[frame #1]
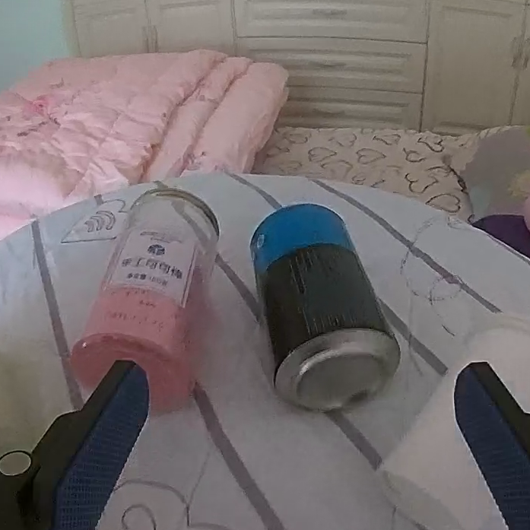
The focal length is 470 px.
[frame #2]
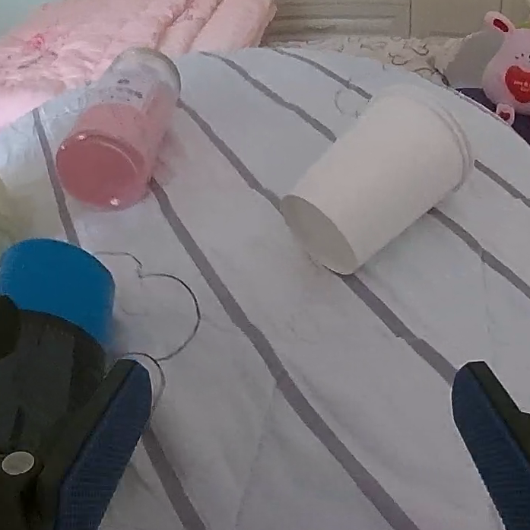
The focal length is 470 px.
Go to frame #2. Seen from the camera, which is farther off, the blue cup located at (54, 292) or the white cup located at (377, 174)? The white cup.
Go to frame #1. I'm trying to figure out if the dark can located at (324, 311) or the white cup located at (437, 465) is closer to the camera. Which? The white cup.
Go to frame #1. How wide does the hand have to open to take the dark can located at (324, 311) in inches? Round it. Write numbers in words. Two inches.
